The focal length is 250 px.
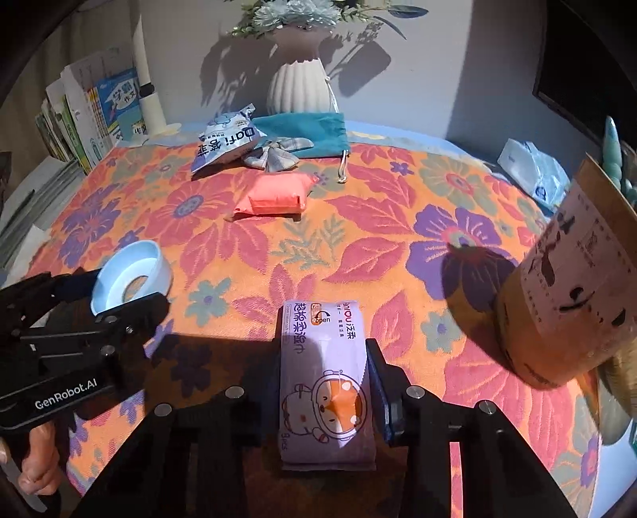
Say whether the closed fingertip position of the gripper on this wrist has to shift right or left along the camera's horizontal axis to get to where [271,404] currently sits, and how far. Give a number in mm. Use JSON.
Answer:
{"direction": "left", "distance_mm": 20}

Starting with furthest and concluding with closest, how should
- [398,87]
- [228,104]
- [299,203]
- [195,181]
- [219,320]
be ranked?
[228,104]
[398,87]
[195,181]
[299,203]
[219,320]

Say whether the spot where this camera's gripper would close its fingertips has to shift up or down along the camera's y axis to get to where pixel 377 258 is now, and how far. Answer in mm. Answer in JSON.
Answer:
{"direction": "up", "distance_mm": 53}

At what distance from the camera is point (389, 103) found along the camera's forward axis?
33.6 cm

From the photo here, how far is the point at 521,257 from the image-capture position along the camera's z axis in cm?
17.1

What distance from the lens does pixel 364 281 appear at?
15.5 centimetres

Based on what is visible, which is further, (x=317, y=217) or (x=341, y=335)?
(x=317, y=217)

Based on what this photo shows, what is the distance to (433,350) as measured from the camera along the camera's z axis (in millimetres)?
126

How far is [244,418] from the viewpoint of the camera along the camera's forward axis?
0.07 m

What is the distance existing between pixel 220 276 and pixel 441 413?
149 mm

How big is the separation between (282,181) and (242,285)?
90mm

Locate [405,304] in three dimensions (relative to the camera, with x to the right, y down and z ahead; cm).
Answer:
(5.2, 1.3, 14.4)

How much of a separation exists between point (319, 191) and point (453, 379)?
0.19 meters

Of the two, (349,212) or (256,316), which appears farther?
(349,212)

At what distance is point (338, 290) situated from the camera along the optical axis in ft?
0.49

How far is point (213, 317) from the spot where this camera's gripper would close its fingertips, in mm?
69

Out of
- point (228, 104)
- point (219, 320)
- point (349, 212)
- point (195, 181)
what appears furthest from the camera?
point (228, 104)

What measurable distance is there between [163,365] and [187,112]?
22.52 inches

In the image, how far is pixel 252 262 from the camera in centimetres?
16.4

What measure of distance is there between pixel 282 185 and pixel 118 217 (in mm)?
207

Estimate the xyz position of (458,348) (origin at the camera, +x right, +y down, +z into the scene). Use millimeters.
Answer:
(81, 39, 126)

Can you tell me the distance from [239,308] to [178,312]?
4.3 cm

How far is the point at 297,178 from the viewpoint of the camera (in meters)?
0.18

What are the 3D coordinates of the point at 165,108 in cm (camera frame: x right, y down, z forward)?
(-38.0, -42.4, 39.1)

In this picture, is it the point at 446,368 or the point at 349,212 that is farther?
the point at 349,212

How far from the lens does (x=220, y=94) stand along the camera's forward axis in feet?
1.21

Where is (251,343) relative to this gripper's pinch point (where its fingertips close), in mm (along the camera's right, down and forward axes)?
(-40, -3, 0)
